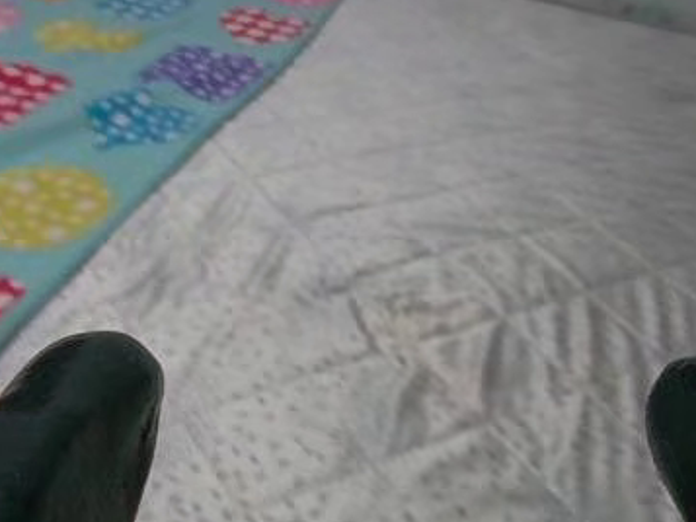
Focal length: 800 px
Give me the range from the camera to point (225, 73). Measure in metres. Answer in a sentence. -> From the lens, point (225, 73) is about 1.018 m away.
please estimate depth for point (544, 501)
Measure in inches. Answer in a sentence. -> The depth of point (544, 501) is 21.0 in.
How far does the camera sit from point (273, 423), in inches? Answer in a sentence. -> Point (273, 423) sits 22.3 in from the camera.
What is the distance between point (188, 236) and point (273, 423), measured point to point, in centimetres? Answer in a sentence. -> Measured point to point, point (188, 236) and point (273, 423) are 24.1 cm apart.
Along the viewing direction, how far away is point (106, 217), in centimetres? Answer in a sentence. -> From the viewpoint of this photo, point (106, 217) is 73.9 cm away.
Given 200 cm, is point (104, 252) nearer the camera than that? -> yes
